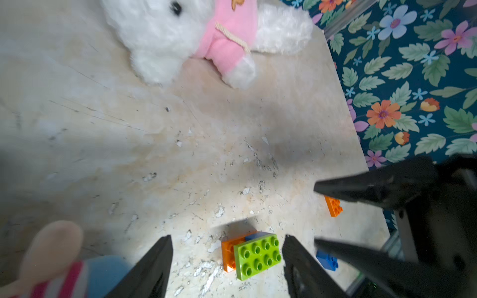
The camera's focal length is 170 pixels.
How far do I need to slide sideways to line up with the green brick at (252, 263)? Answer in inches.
Approximately 1.0 inches to the right.
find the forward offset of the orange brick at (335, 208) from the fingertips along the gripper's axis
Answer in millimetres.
Approximately 211 millimetres.
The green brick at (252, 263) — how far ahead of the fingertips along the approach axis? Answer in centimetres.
About 5.5 centimetres.
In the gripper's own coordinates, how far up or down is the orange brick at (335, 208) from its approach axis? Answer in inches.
Shift 7.3 inches down.
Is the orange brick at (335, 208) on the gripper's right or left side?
Looks like right.
